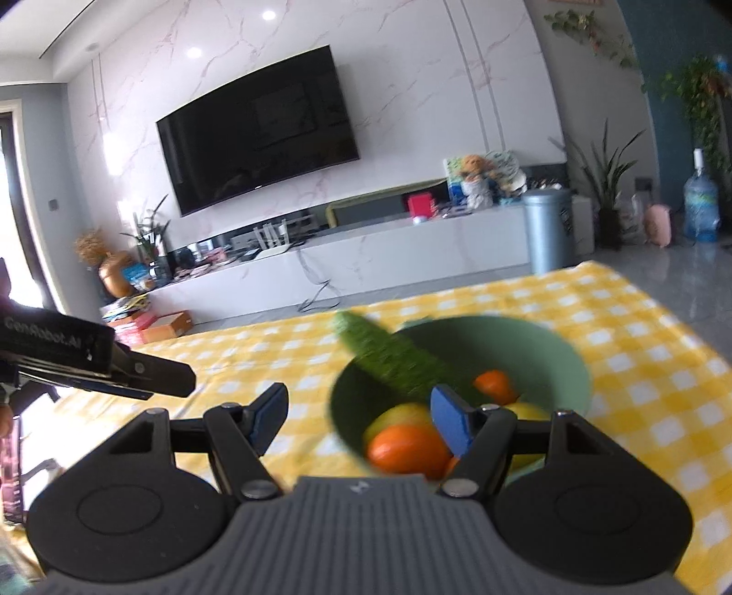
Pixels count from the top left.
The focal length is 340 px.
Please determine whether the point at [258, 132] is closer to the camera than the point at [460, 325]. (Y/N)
N
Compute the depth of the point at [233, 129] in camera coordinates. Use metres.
around 1.71 m
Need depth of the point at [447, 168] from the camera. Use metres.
around 1.76 m
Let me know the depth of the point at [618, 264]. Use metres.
around 1.38 m
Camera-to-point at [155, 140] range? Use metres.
around 1.85 m
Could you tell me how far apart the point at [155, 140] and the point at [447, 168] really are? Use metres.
around 1.94 m
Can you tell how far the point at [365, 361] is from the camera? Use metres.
around 0.28 m
